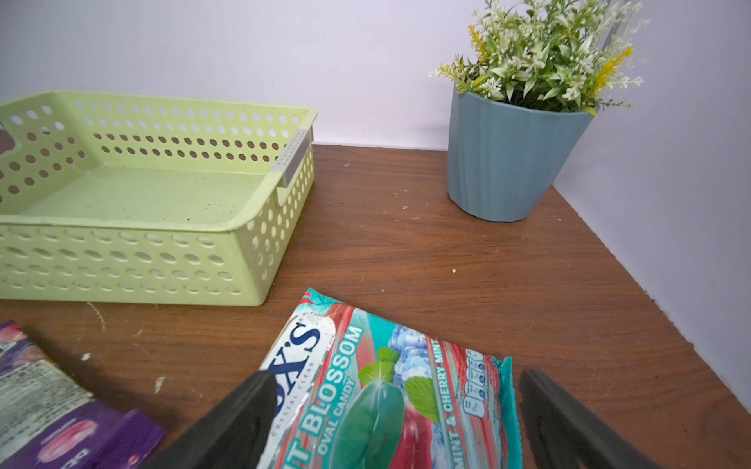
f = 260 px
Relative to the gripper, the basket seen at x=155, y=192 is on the left.
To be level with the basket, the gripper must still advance two hundred thirty-nine millimetres.
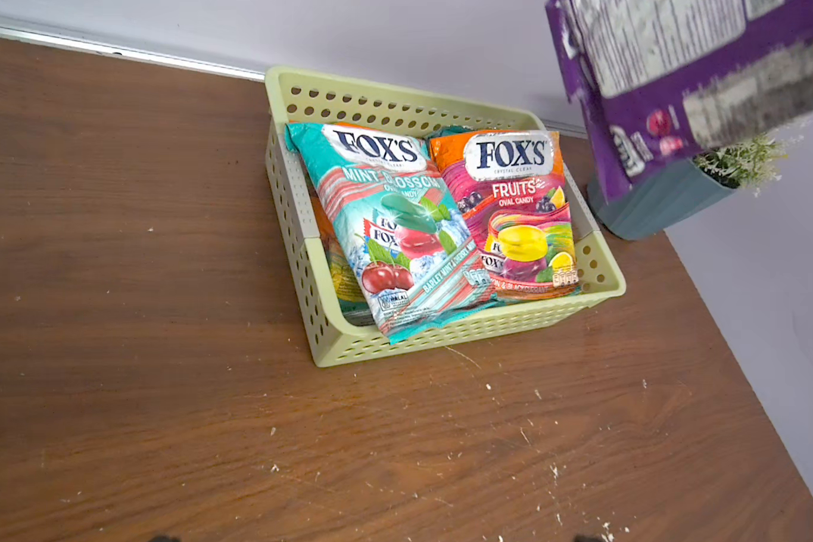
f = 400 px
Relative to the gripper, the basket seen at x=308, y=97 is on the left.
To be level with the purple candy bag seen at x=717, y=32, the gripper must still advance two hundred five millimetres.
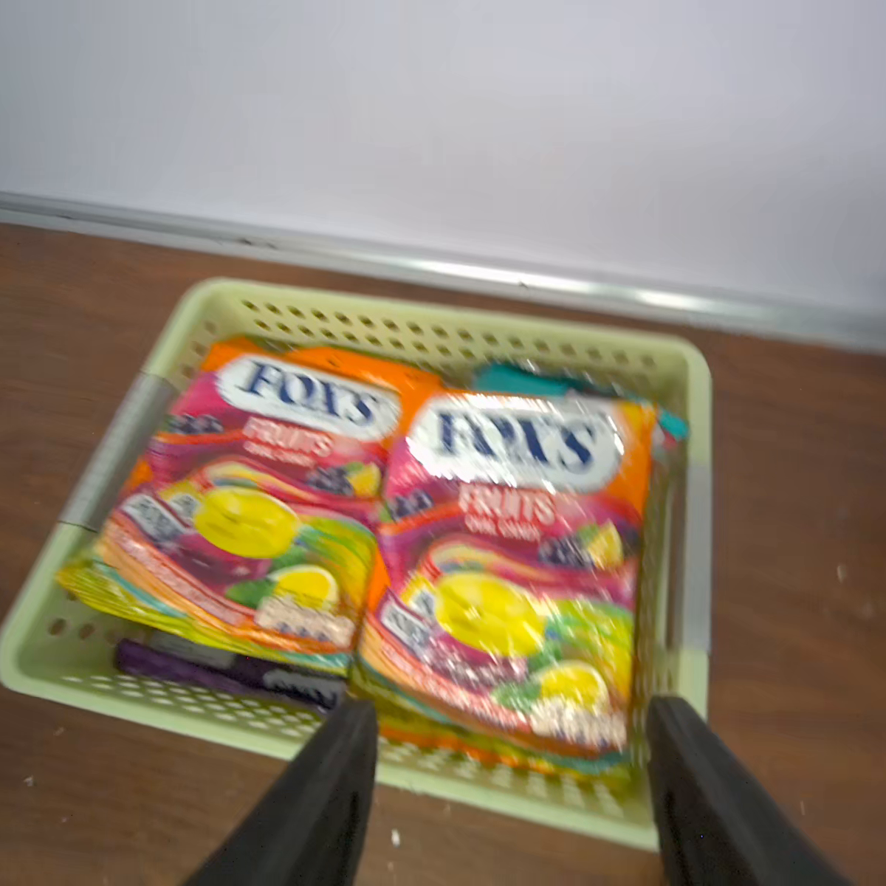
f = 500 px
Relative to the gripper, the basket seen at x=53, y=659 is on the left.
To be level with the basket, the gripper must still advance one hundred three millimetres.
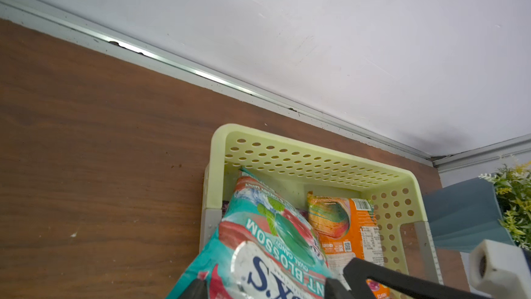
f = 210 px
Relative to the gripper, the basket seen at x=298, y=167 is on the right.
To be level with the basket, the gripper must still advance one hundred fifty-eight millimetres.
